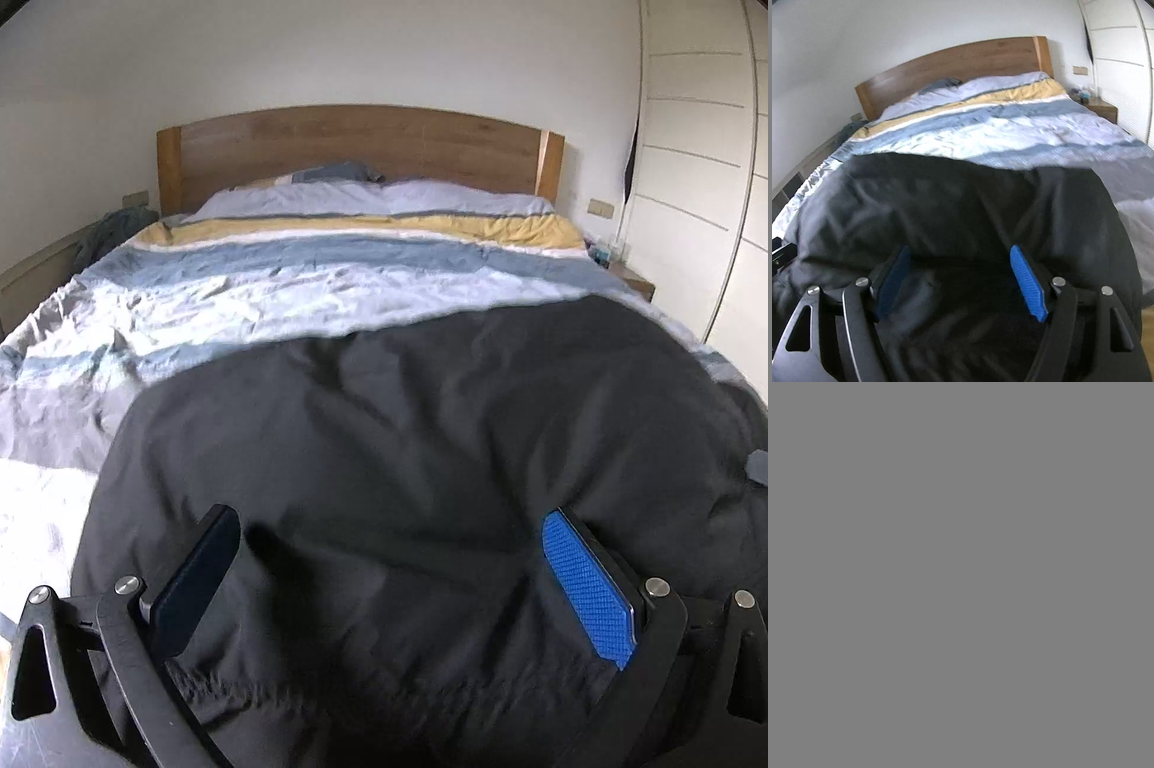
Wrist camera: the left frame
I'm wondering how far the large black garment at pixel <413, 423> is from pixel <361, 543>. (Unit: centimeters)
5.2 cm
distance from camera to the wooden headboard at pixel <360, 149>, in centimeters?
132.2 cm
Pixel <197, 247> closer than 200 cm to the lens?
Yes
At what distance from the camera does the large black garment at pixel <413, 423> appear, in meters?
0.142 m
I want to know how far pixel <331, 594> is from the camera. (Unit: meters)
0.096 m
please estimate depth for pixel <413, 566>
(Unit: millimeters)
103 mm
